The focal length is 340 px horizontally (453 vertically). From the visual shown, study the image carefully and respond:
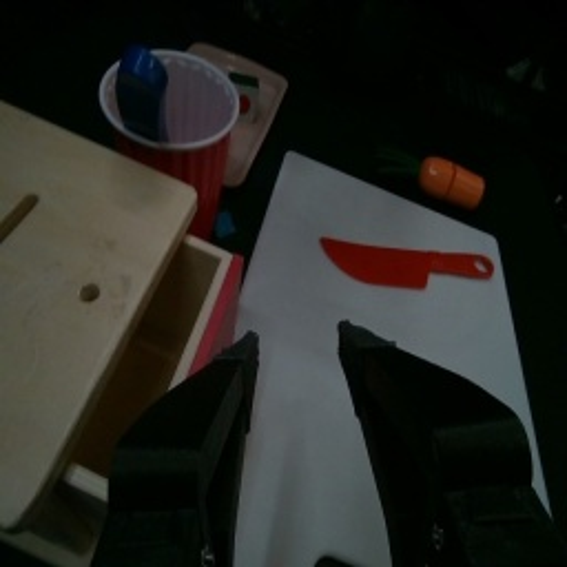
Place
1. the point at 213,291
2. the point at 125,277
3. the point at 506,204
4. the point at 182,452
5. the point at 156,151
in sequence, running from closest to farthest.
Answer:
the point at 182,452 → the point at 125,277 → the point at 213,291 → the point at 156,151 → the point at 506,204

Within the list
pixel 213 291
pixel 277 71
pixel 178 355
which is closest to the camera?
pixel 213 291

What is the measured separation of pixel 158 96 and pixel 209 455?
0.150 m

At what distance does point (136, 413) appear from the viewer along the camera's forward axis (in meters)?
0.231

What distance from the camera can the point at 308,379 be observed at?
0.899ft

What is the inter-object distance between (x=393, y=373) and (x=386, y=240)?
0.288 m

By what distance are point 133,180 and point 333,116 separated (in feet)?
1.149

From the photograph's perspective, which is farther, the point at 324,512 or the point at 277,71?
the point at 277,71

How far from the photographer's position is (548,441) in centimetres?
28.8

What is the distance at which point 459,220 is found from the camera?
0.414 metres

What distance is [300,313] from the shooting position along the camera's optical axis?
30.3cm

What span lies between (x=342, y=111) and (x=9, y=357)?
45.3cm

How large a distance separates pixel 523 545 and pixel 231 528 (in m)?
0.072

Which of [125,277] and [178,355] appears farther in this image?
[178,355]

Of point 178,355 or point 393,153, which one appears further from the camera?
point 393,153

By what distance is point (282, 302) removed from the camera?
0.305m

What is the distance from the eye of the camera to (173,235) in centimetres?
18.0

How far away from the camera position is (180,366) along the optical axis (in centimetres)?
16.1

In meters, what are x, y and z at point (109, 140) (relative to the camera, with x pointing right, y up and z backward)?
(-0.192, 0.123, -0.372)

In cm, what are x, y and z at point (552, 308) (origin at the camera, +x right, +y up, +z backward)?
(29.4, -1.5, -37.1)

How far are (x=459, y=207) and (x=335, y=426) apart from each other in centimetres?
29.2

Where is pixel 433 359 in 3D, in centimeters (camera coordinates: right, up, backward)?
(13.3, -4.7, -30.4)

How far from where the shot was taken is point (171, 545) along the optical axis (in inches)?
2.59
